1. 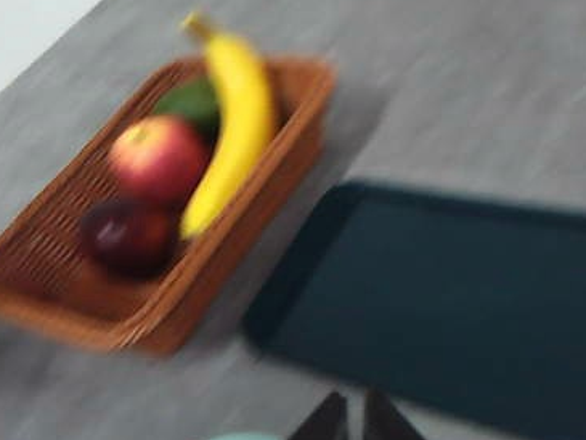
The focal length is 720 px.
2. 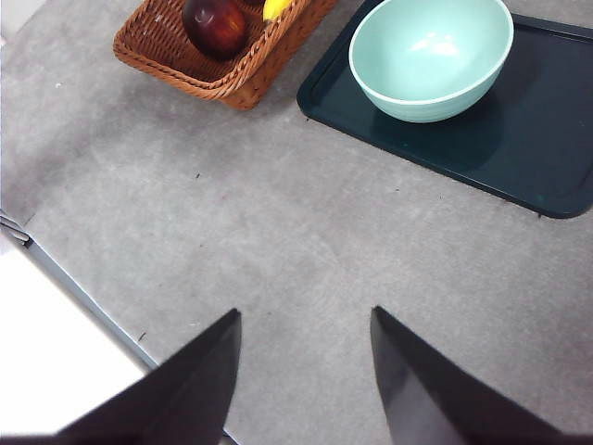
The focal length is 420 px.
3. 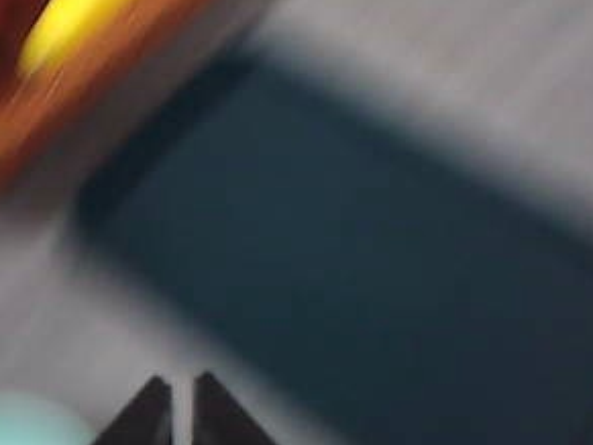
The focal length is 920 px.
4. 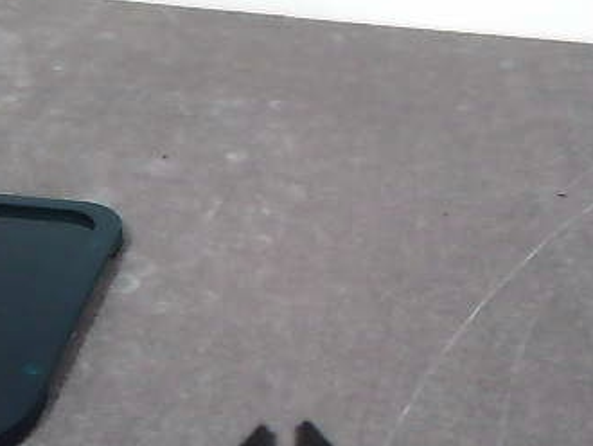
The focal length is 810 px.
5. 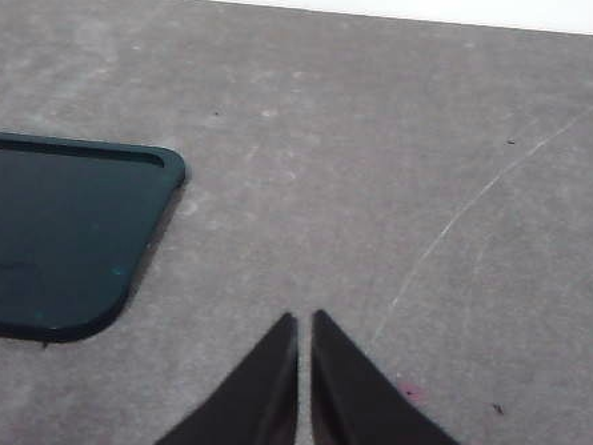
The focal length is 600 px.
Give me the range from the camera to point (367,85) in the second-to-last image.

583 millimetres

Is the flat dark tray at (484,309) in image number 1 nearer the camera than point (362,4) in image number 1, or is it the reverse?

the flat dark tray at (484,309) in image number 1

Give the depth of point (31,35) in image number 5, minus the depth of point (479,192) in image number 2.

242 millimetres

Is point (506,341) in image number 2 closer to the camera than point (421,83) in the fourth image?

yes

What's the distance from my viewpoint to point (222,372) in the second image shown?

102 millimetres

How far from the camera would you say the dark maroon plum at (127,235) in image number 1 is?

529 millimetres

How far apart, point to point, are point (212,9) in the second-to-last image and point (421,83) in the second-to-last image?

213 millimetres

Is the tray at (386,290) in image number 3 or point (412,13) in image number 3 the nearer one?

the tray at (386,290) in image number 3

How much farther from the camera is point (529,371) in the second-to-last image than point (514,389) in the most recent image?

61 millimetres

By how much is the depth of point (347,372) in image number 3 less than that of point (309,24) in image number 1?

353 millimetres

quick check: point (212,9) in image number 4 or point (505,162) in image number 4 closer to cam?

point (505,162) in image number 4

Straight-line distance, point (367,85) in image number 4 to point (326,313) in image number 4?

276 millimetres

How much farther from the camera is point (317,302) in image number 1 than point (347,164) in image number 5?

82 millimetres

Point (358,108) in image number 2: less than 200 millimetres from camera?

no

